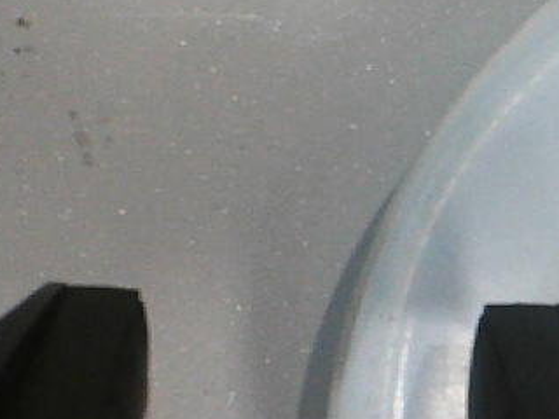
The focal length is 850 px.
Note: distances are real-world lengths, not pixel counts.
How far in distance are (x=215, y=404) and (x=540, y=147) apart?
0.235 ft

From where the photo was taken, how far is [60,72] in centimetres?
14.0

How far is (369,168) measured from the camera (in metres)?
0.146

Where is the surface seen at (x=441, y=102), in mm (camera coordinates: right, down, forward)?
(28, -18, 145)

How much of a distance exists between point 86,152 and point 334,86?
4.2 cm

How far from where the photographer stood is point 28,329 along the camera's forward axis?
101 mm

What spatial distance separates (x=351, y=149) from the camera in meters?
0.145

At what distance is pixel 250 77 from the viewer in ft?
0.467

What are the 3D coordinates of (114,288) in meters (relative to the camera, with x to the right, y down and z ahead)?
(-0.021, 0.010, 0.114)

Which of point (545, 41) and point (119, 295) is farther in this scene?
point (545, 41)

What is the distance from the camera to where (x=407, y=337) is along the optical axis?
0.486ft

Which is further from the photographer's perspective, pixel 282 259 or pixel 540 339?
pixel 282 259

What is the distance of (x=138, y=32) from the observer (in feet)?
0.458

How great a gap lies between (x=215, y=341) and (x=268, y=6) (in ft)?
0.189

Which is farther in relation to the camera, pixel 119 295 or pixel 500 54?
pixel 500 54

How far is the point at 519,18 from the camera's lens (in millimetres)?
144

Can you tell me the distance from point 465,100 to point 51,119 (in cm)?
6.9

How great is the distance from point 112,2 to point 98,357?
0.063m

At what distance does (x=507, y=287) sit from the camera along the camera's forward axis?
0.149 metres

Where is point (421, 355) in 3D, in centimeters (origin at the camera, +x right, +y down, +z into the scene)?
(2.5, 2.5, 14.9)

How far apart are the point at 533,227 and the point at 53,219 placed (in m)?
0.082
